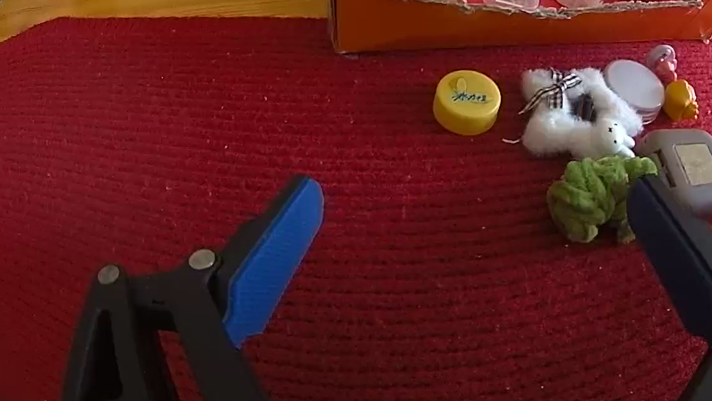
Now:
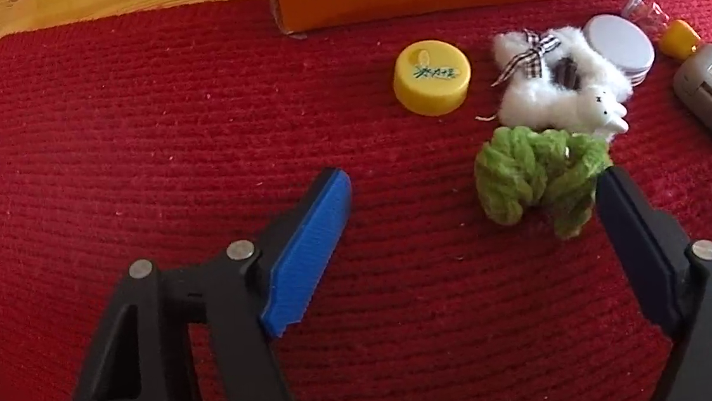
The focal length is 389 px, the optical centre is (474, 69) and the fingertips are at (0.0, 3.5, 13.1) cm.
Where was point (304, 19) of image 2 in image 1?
[358, 42]
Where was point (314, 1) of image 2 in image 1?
[369, 27]
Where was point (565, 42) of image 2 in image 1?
[586, 81]
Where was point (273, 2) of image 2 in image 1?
[331, 24]
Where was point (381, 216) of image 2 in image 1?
[414, 215]
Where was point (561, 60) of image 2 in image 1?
[580, 96]
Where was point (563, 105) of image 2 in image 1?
[579, 134]
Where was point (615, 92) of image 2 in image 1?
[626, 127]
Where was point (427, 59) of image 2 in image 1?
[464, 85]
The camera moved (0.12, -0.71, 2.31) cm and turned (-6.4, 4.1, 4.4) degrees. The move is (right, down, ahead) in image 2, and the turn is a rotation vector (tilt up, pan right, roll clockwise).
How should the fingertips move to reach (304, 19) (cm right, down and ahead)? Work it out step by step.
Match in image 1: (358, 42)
Lens distortion: too large to triangulate
Depth by eye ≈ 15.6 cm
Right of the camera ≈ -7.3 cm
Down from the camera ≈ -2.1 cm
From the fingertips = (right, down, depth) - fingertips = (-7.3, -2.1, 15.6) - (0.0, 3.5, 13.1) = (-7.3, -5.6, 2.5) cm
If I closed now, would that point be between the fingertips? no
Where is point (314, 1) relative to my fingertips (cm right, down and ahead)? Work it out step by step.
Match in image 1: (369, 27)
Lens distortion: too large to triangulate
Depth by eye ≈ 14.9 cm
Right of the camera ≈ -6.6 cm
Down from the camera ≈ -2.8 cm
From the fingertips = (right, down, depth) - fingertips = (-6.6, -2.8, 14.9) - (0.0, 3.5, 13.1) = (-6.6, -6.3, 1.8) cm
If I closed now, would that point be between the fingertips? no
